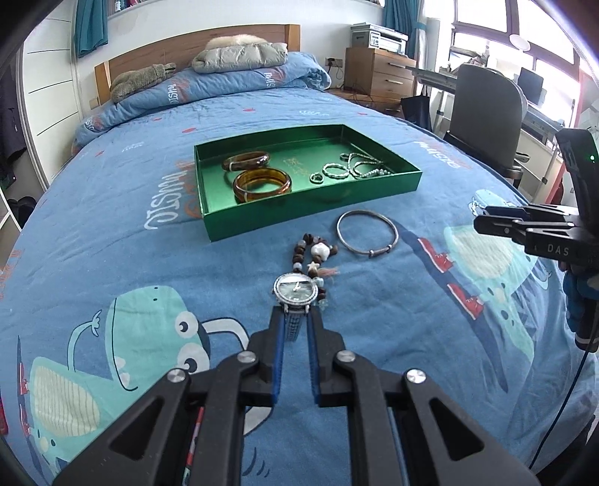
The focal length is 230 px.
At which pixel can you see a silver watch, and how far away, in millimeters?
(296, 290), 121 millimeters

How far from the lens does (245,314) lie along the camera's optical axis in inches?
7.14

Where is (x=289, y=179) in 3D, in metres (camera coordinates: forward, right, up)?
(0.281, -0.009, 0.092)

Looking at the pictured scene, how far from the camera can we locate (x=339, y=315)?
0.599 ft

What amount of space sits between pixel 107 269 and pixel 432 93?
226.5cm

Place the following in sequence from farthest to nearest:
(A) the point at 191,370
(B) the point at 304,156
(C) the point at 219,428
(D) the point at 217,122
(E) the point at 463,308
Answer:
(D) the point at 217,122
(B) the point at 304,156
(E) the point at 463,308
(A) the point at 191,370
(C) the point at 219,428

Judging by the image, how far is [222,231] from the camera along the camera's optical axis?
0.734ft

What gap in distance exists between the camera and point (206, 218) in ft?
0.671

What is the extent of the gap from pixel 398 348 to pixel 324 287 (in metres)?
0.083

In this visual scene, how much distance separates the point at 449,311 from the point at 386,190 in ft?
0.569

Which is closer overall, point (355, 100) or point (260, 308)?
point (260, 308)

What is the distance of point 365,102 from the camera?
1.436 metres

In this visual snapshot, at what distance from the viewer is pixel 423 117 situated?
4.530ft

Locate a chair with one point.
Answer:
[487,108]

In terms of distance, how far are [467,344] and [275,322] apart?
0.600 ft

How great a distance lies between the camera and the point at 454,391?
5.14 inches

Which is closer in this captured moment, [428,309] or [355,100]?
[428,309]

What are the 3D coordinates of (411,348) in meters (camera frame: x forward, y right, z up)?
(0.159, 0.094, -0.079)

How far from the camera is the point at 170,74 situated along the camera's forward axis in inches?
34.29
